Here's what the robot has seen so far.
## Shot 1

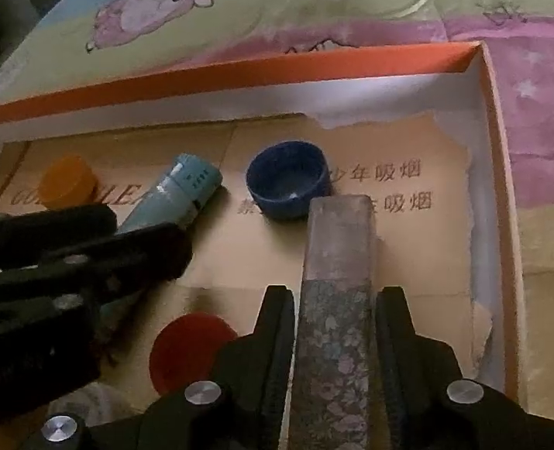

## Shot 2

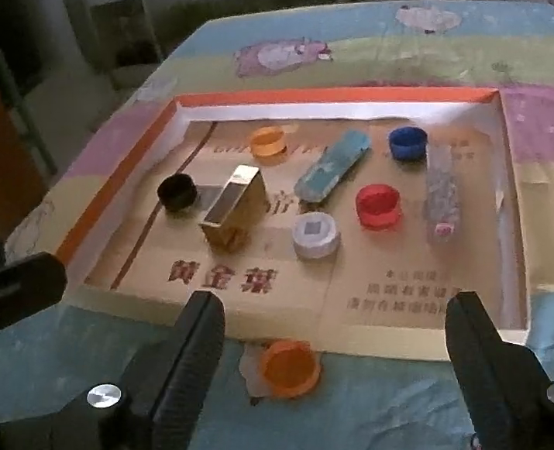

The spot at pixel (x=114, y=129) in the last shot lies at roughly 0.49 m from the camera.
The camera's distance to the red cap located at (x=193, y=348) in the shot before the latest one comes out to 0.14 m.
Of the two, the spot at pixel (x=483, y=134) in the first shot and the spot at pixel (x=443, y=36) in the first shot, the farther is the spot at pixel (x=443, y=36) in the first shot.
